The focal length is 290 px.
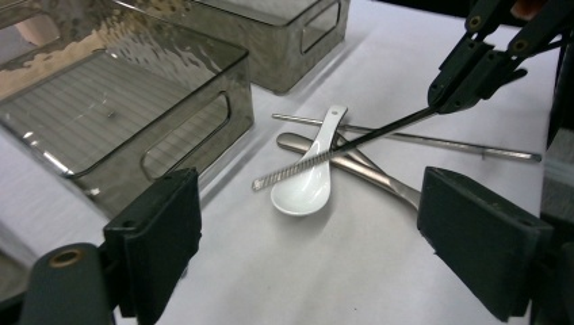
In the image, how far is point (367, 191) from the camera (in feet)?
0.78

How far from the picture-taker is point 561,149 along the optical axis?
3.676 feet

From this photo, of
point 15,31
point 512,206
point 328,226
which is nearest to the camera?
point 512,206

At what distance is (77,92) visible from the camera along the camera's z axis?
32.2cm

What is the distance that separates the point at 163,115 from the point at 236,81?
6.9 centimetres

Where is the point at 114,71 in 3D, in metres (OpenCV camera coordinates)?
(-0.205, -0.109, 0.347)

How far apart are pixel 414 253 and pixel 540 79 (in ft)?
0.93

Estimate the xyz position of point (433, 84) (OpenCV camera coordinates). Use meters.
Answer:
(0.087, -0.046, 0.174)

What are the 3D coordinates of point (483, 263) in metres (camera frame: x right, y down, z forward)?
(0.048, 0.025, 0.072)

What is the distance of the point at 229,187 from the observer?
242 mm

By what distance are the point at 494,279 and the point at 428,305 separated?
136 mm

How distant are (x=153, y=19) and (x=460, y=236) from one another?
1.004 feet

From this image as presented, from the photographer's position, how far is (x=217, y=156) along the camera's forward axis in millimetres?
257

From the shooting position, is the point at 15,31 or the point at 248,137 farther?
the point at 15,31

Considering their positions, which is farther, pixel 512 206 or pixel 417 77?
pixel 417 77

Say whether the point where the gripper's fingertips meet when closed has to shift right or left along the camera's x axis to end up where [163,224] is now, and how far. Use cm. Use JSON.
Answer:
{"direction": "left", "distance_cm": 4.0}

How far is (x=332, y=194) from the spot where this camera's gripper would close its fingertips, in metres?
0.13

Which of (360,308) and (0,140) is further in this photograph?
(0,140)

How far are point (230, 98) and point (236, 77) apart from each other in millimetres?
17

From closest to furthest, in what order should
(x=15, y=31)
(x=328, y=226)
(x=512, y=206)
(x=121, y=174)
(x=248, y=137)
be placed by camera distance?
(x=512, y=206) < (x=121, y=174) < (x=328, y=226) < (x=248, y=137) < (x=15, y=31)

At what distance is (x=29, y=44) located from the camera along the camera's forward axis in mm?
319

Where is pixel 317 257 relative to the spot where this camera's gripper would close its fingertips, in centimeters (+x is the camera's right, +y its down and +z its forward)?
(1.2, 5.9, 9.0)

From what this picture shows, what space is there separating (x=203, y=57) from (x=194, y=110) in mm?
91

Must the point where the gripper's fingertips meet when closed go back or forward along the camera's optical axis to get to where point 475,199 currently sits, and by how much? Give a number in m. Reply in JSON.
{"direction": "back", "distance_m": 0.040}

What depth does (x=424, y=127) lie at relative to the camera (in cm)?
28.3

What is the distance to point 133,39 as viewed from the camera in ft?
1.06

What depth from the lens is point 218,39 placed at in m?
0.24
